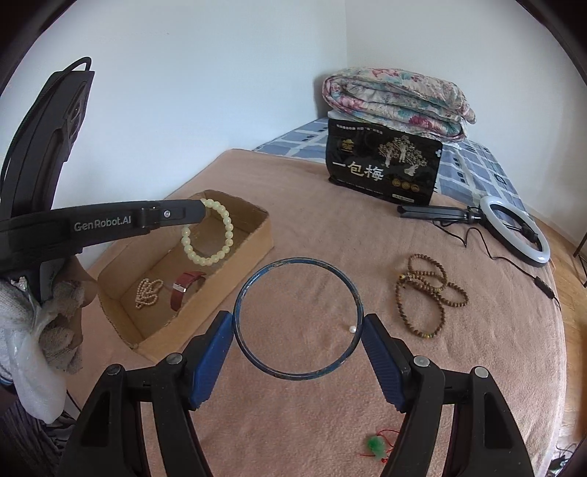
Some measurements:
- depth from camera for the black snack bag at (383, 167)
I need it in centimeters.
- 40.2 centimeters.
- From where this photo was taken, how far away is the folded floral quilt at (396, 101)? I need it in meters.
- 0.793 meters.
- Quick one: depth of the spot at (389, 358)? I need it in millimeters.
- 77 millimeters.
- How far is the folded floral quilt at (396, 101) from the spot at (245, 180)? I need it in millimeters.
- 844 millimeters.
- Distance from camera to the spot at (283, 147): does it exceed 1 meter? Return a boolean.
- False
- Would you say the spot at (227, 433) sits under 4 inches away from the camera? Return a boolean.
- False
